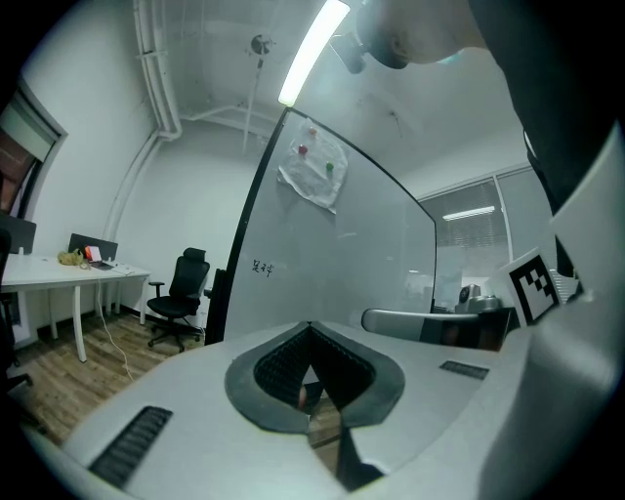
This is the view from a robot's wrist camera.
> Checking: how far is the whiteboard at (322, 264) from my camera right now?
41.0 centimeters
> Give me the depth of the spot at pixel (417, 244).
71.8 centimeters
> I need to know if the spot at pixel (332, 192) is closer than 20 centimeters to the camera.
nope
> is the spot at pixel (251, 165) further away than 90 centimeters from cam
yep
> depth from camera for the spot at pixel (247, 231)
32.0 centimeters
